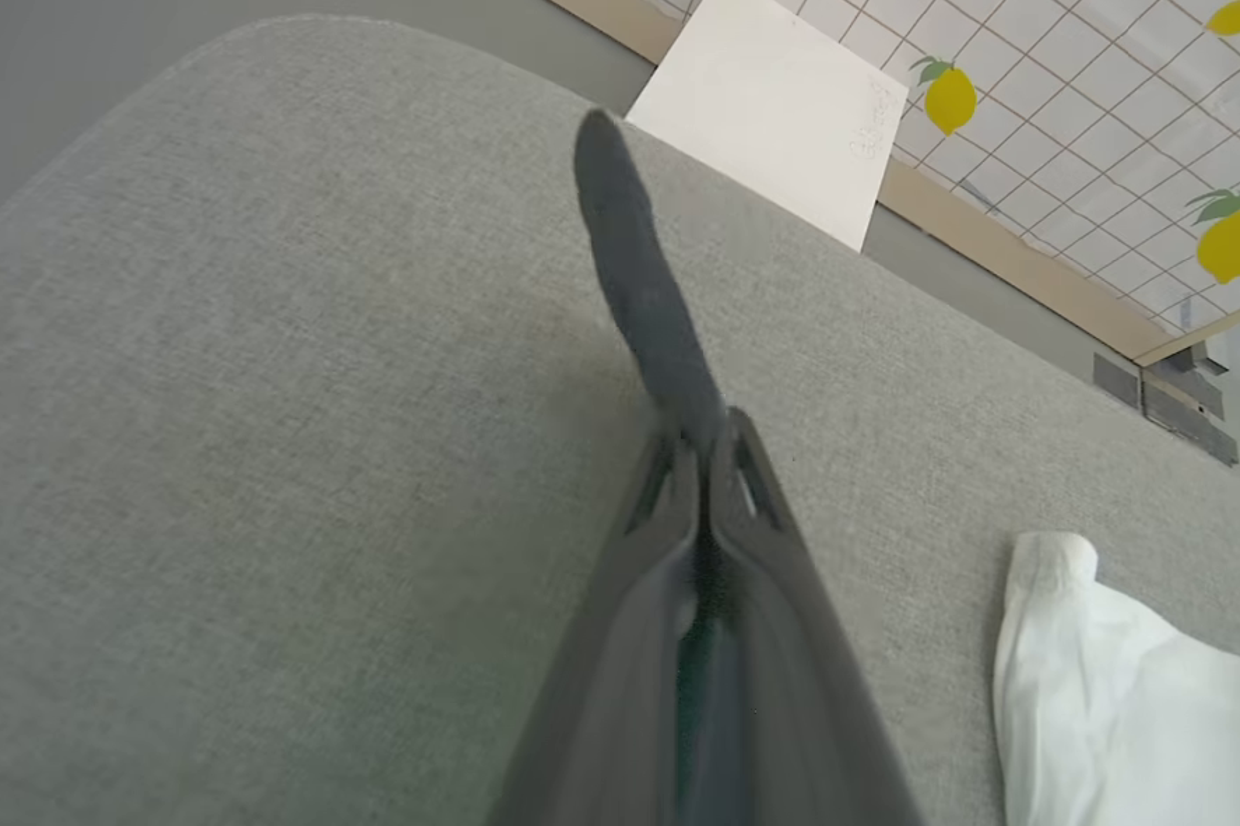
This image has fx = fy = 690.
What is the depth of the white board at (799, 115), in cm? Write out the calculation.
Physical size ≈ 21.9 cm
Edge pixels: (674, 44), (885, 164)
Apparent size = √((885 - 674)² + (164 - 44)²) = 243 px
Distance from the camera = focal length · physical size / apparent size = 690 · 21.9 / 243 = 62.2 cm
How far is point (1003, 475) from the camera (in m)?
0.242
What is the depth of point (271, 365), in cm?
18.1
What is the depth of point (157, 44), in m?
0.626
